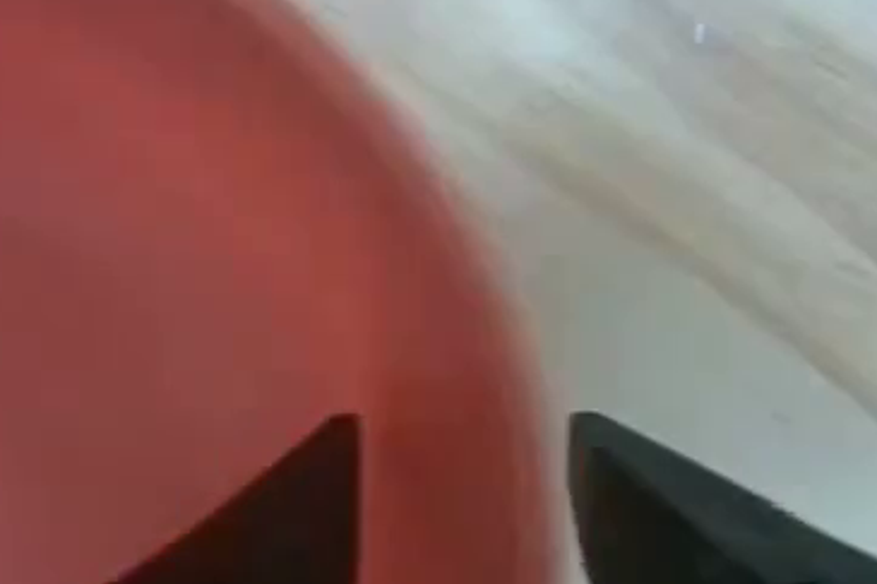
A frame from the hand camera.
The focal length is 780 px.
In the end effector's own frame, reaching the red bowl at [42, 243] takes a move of 7 cm to the left, 2 cm up and 4 cm forward.
